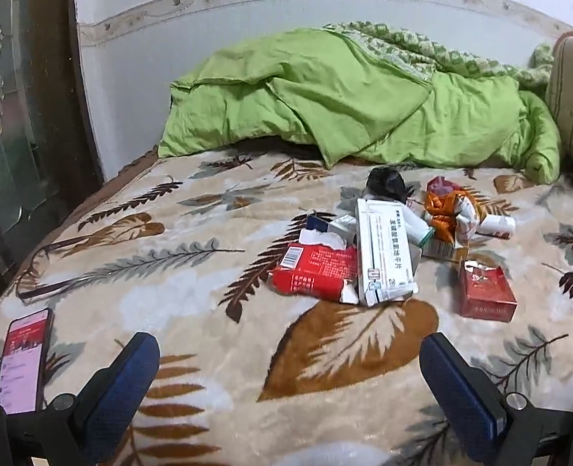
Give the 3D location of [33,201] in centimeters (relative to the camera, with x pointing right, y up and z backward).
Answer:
(-76.7, 10.6, -69.6)

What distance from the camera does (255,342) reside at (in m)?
0.246

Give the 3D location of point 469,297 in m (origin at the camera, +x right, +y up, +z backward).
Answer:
(0.172, -0.059, -0.247)

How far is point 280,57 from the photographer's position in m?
0.627

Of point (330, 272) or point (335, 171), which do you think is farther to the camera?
point (335, 171)

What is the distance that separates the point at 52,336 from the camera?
0.802 feet

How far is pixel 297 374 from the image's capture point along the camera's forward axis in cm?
21.5

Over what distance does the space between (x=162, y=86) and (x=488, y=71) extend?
1064 mm

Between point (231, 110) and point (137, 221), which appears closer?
point (137, 221)

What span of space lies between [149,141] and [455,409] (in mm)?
1194

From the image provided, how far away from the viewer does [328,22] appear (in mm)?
815

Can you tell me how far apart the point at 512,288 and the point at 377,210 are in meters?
0.185

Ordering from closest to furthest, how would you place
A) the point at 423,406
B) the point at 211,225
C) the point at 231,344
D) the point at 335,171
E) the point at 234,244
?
the point at 423,406 → the point at 231,344 → the point at 234,244 → the point at 211,225 → the point at 335,171

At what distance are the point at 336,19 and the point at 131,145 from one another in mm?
866

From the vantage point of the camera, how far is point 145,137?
103.3 centimetres

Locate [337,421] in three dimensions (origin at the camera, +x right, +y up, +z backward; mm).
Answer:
(34, -127, -178)

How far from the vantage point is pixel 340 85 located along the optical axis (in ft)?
1.996

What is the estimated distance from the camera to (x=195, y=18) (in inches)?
32.35

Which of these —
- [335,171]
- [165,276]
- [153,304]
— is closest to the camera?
[153,304]

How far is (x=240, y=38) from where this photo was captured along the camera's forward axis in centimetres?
85.7

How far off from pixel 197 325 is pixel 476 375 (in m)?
0.241

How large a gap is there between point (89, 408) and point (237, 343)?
0.625 feet

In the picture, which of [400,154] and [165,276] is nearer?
[165,276]
